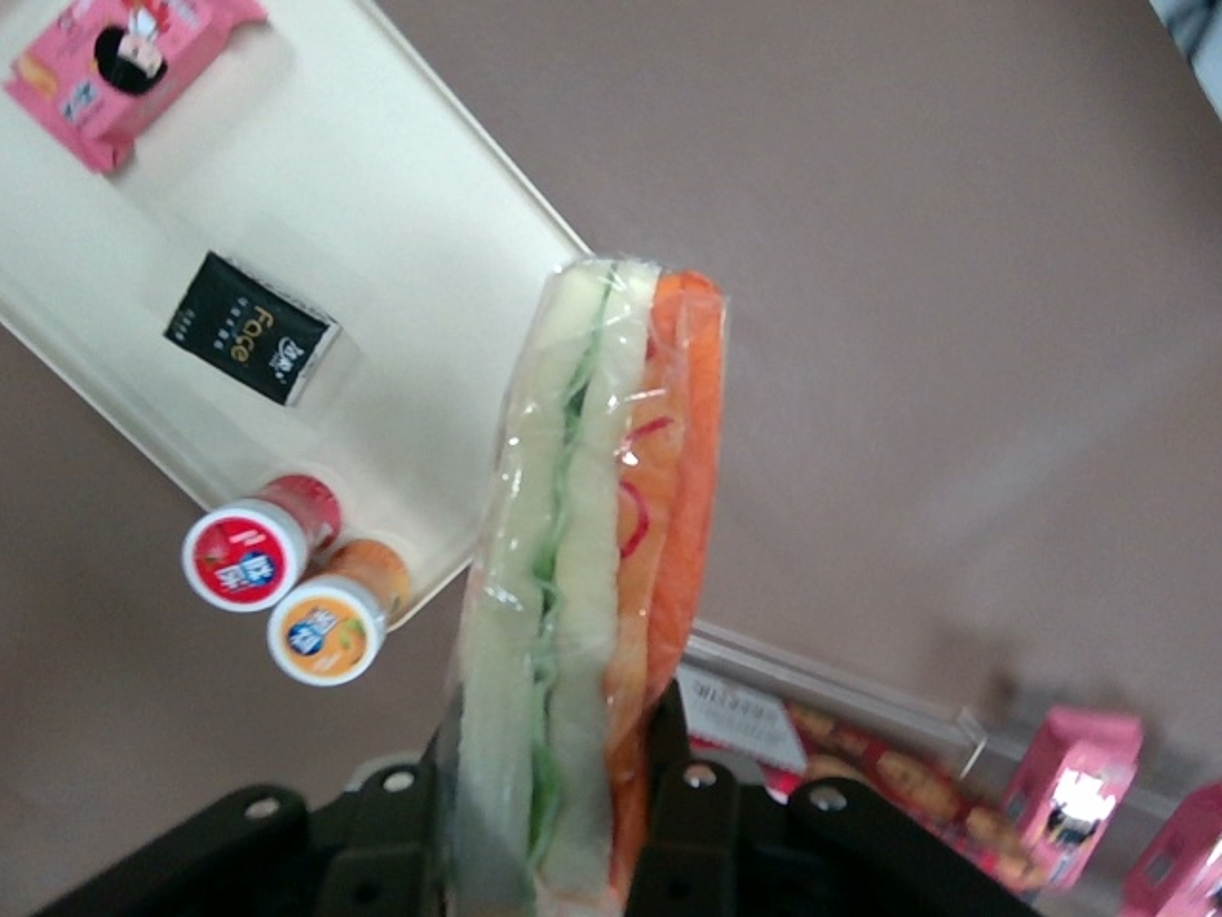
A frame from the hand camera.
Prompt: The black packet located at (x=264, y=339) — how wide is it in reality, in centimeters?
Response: 5.0 cm

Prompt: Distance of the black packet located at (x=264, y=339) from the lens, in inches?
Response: Depth: 15.4 in.

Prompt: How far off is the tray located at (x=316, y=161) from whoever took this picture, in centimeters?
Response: 40.3 cm from the camera.

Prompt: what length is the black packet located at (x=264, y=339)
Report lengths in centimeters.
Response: Looks like 7.4 cm.

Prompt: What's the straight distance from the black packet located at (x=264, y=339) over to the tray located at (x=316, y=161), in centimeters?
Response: About 10.3 cm apart.

